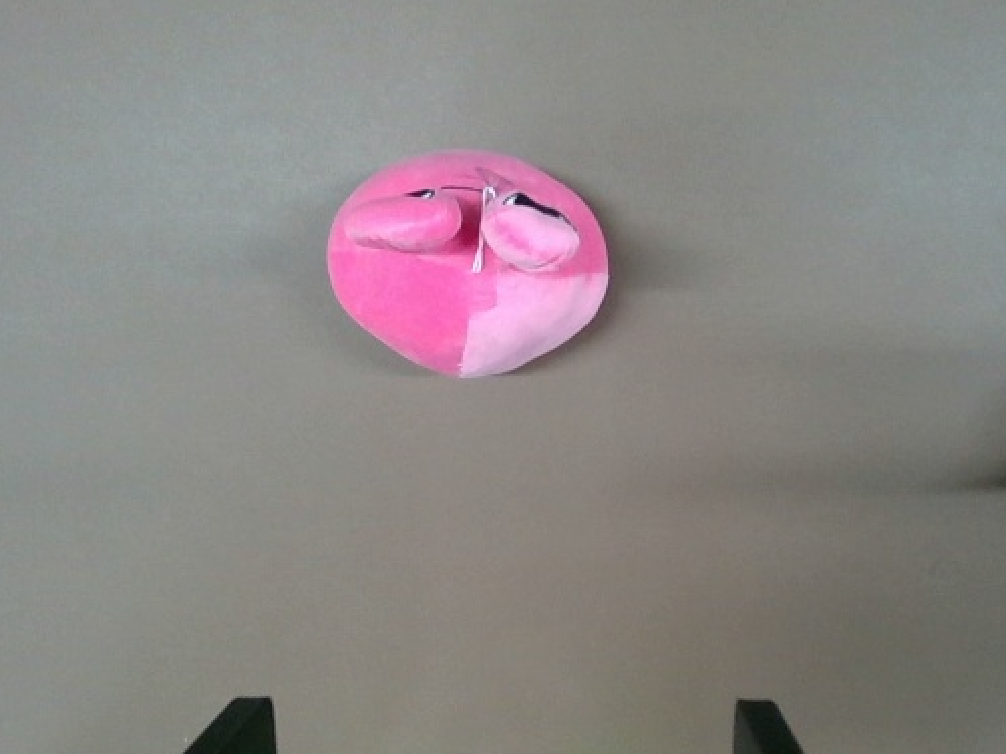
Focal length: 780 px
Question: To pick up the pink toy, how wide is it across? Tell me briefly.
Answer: 17cm

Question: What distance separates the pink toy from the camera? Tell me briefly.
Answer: It's about 46cm away.

